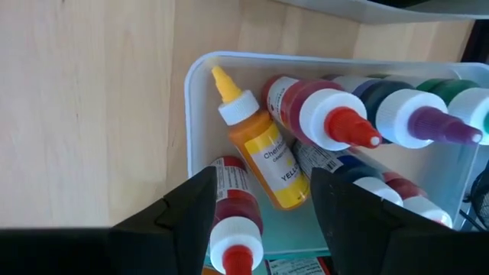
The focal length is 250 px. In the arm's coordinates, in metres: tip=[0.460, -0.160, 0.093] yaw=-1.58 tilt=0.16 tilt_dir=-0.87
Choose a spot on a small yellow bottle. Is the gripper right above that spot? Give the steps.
Small yellow bottle: at (257, 138)
Spot straight below the gripper: (247, 138)
Offset right in the image ~ 0.007 m
Offset up in the image ~ -0.001 m
Image right, in the arm's axes = (cos(yaw), sin(yaw)) = (cos(-1.58), sin(-1.58)) = (-0.009, -1.000)
Image up, in the arm's axes = (-sin(yaw), cos(yaw)) = (1.000, -0.009)
Move = offset right * image right + offset up * image up = 0.007 * (-0.009, -1.000) + (-0.001) * (1.000, -0.009) = (-0.001, -0.007) m
Goal = tip + move = (0.460, -0.160) + (-0.001, -0.007) = (0.459, -0.167) m
Distance to move = sqrt((-0.001)**2 + (-0.007)**2) = 0.007 m
Lined up (within 0.02 m)? 0.007 < 0.02, so yes
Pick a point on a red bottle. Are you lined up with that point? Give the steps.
Red bottle: at (237, 248)
Spot straight below the gripper: (247, 138)
Offset right in the image ~ -0.013 m
Offset up in the image ~ -0.040 m
Image right, in the arm's axes = (cos(yaw), sin(yaw)) = (cos(-1.58), sin(-1.58)) = (-0.009, -1.000)
Image up, in the arm's axes = (-sin(yaw), cos(yaw)) = (1.000, -0.009)
Move = offset right * image right + offset up * image up = -0.013 * (-0.009, -1.000) + (-0.040) * (1.000, -0.009) = (-0.040, 0.013) m
Goal = tip + move = (0.460, -0.160) + (-0.040, 0.013) = (0.420, -0.147) m
Distance to move = sqrt((-0.040)**2 + 0.013**2) = 0.042 m
Lined up (within 0.02 m)? 0.042 >= 0.02, so no
